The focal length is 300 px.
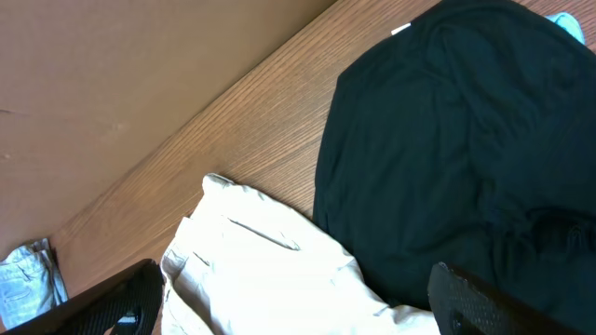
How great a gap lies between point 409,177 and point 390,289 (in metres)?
0.136

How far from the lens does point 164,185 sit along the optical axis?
1.935 feet

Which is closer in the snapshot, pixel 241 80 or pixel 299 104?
pixel 299 104

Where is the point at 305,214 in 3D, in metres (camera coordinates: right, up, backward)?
(0.016, -0.072, -0.450)

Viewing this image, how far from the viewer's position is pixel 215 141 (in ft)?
1.770

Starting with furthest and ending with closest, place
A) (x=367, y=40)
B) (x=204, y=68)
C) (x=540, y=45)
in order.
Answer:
1. (x=204, y=68)
2. (x=367, y=40)
3. (x=540, y=45)

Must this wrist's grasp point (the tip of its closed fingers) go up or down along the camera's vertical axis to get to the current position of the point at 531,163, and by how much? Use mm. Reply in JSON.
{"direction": "up", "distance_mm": 38}

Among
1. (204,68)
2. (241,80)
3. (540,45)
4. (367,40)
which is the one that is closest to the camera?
(540,45)

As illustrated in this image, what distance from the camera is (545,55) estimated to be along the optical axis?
1.019 feet

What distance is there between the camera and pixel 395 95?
1.243 ft

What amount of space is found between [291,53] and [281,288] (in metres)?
0.366

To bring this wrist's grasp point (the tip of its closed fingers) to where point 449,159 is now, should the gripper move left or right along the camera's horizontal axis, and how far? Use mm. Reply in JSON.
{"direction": "right", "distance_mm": 173}

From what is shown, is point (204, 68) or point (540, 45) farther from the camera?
point (204, 68)

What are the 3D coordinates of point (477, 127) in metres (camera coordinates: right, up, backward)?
(0.195, 0.042, -0.322)

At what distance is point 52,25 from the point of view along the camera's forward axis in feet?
0.985

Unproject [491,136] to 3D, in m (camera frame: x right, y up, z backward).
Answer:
(0.204, 0.031, -0.312)

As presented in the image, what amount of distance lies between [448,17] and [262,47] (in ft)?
0.872

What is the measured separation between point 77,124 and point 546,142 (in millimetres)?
584

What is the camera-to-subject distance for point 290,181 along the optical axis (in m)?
0.465

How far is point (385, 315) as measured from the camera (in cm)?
33.8

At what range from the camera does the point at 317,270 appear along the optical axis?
1.384 ft

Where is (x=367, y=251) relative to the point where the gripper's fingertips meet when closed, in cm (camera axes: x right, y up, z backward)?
(9.0, -7.2, -28.1)

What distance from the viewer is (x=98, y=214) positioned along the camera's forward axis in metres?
0.678

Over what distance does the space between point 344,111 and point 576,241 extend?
0.281 meters

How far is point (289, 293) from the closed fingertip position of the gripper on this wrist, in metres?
0.387

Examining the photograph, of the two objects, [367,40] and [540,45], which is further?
[367,40]

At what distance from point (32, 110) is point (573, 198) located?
0.613 metres
